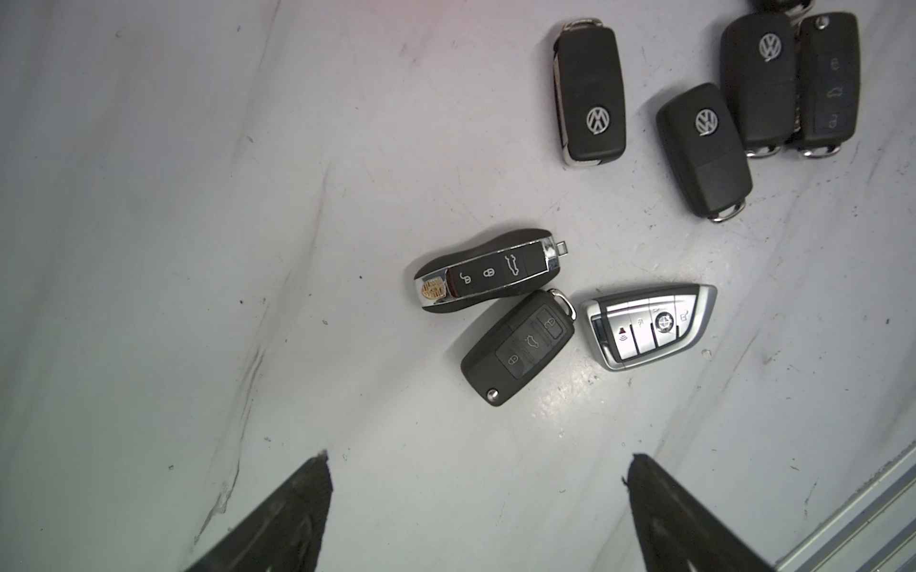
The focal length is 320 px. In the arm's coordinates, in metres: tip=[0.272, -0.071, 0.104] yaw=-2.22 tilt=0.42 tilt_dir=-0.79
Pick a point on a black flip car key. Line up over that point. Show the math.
Black flip car key: at (758, 38)
Going straight down, the gripper lands at: (461, 377)
Offset right in the picture ≈ 0.155 m
Offset up in the picture ≈ 0.166 m
Picture right, in the arm's axes = (cos(yaw), sin(yaw)) = (cos(-2.22), sin(-2.22)) = (-0.605, -0.797)
Picture up, in the arm's axes = (-sin(yaw), cos(yaw)) = (0.797, -0.605)
Move = offset right × picture right + offset up × picture up = 0.155 × (-0.605, -0.797) + 0.166 × (0.797, -0.605) = (0.039, -0.224) m
Goal = tip + move = (0.272, -0.071) + (0.039, -0.224) = (0.311, -0.295) m
Length of the move = √(0.039² + (-0.224)²) = 0.227 m
Lined up already (within 0.02 m)? 0.227 ≥ 0.02, so no
